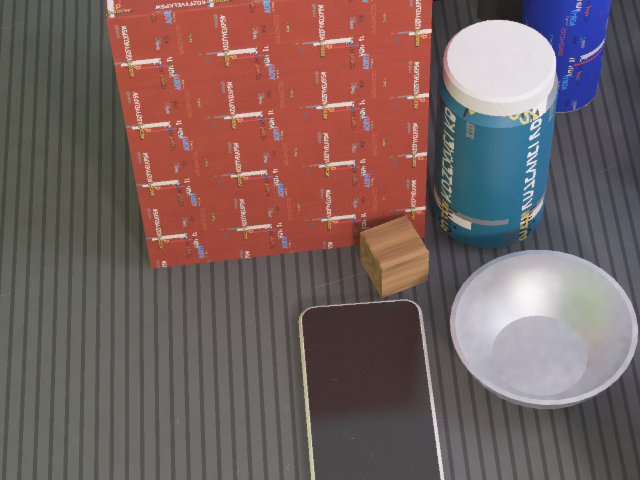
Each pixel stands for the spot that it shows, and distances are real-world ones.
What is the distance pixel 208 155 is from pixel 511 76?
0.574ft

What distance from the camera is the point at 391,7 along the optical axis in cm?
89.5

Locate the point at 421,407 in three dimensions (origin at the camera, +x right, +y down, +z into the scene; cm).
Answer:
(5.8, 9.5, 97.7)

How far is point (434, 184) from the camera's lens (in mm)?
1046

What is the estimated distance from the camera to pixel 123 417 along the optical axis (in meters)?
0.988

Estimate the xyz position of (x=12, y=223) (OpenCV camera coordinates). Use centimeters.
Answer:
(-19.2, -1.0, 107.5)

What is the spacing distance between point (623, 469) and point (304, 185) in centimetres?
24.3

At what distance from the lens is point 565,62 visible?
3.521 feet

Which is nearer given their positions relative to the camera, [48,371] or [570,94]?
[48,371]

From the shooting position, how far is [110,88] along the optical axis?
1141 millimetres

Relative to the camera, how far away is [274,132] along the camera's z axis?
3.159 ft

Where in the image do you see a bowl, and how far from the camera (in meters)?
(543, 328), 1.012 meters

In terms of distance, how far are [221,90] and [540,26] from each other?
0.233m

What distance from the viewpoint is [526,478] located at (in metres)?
0.957

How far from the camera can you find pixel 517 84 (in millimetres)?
948

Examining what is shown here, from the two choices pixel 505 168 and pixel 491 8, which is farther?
pixel 491 8

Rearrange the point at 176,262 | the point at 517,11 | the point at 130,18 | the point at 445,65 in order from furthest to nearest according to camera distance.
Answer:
the point at 517,11 → the point at 176,262 → the point at 445,65 → the point at 130,18

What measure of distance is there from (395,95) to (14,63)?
0.324 meters
